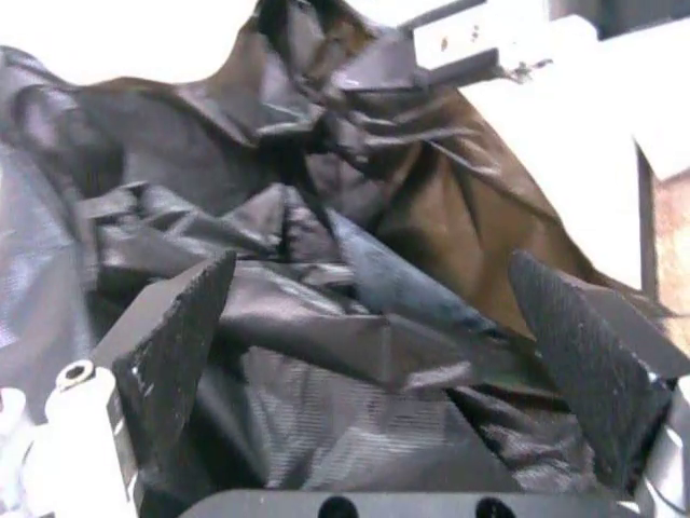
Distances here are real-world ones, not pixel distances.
Checking: how far is the spot at (39, 51) from the spot at (76, 54)? Use a full sentence. -> The segment joining the spot at (39, 51) and the spot at (76, 54) has a length of 1.8 cm.
What depth would a depth sensor at the camera report for the spot at (39, 51)? Use a full sentence. -> By my estimate, the spot at (39, 51) is 21.9 cm from the camera.
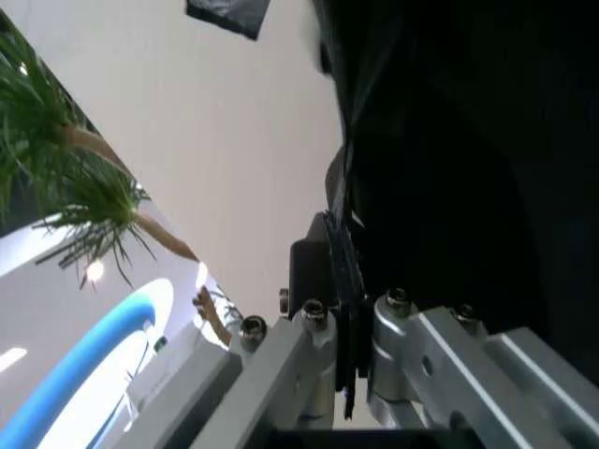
Checking: how far is the spot at (206, 172) from the spot at (43, 169)? Use a full sentence. -> The segment joining the spot at (206, 172) and the spot at (43, 169) has a length of 92.2 cm.
What depth would a depth sensor at the camera report for the spot at (97, 325)? Use a full sentence. -> By my estimate, the spot at (97, 325) is 364.3 cm from the camera.
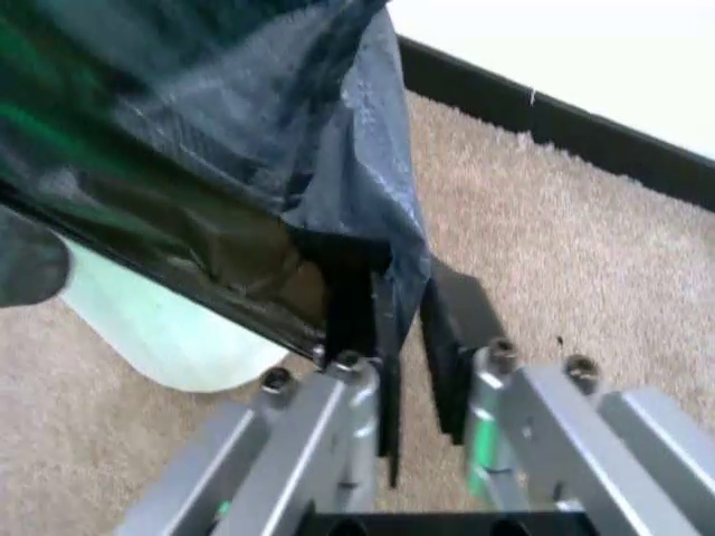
Checking: how far is the spot at (606, 174) from the spot at (607, 164)? Use a full sentence. -> The segment joining the spot at (606, 174) and the spot at (607, 164) has a length of 1.1 cm.
What depth would a depth sensor at the camera report for the spot at (472, 211)? Use a full sentence. -> By my estimate, the spot at (472, 211) is 43.9 cm from the camera.
